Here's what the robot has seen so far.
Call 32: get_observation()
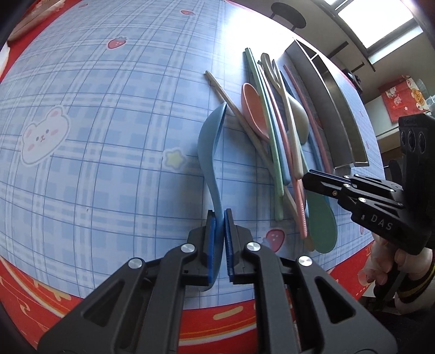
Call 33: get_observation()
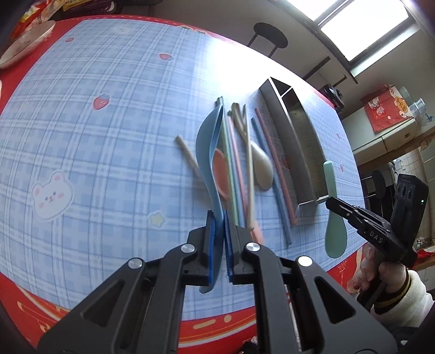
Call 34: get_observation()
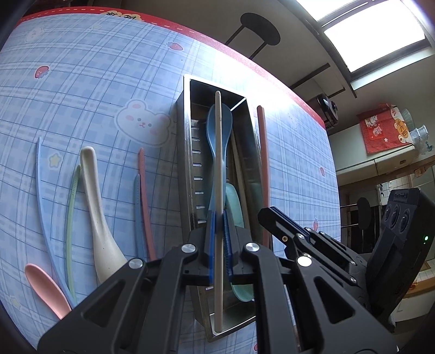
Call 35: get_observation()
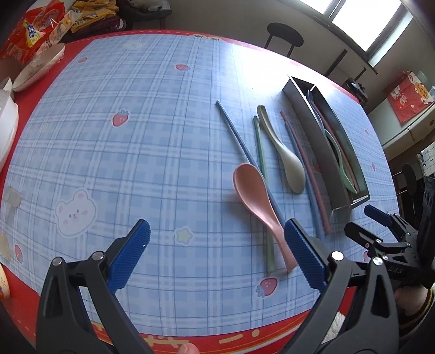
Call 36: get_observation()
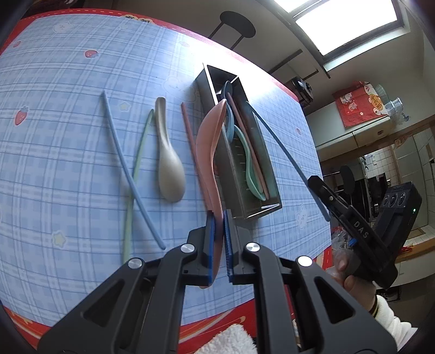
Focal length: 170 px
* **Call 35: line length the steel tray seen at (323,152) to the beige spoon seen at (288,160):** 3.2 inches
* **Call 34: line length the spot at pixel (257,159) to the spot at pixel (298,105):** 13.6 inches
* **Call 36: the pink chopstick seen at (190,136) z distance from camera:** 9.8 inches
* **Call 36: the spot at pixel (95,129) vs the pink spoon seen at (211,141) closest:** The pink spoon seen at (211,141)
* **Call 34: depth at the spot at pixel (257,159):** 7.6 inches
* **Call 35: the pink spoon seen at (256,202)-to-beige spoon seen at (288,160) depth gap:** 1.3 inches
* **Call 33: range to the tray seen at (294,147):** 10.8 inches
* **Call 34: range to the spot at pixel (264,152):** 6.6 inches
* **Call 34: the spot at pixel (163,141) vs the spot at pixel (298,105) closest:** The spot at pixel (163,141)
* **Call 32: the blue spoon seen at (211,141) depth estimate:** 4.6 inches
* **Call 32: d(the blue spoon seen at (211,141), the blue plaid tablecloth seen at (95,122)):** 4.0 inches
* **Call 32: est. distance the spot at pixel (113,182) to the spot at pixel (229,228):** 3.5 inches
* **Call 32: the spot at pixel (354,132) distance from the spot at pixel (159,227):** 13.8 inches
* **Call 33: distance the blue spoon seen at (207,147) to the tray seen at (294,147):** 8.5 inches
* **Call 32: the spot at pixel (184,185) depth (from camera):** 5.1 inches
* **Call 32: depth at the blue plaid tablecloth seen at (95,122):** 4.3 inches
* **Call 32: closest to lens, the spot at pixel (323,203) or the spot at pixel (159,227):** The spot at pixel (159,227)
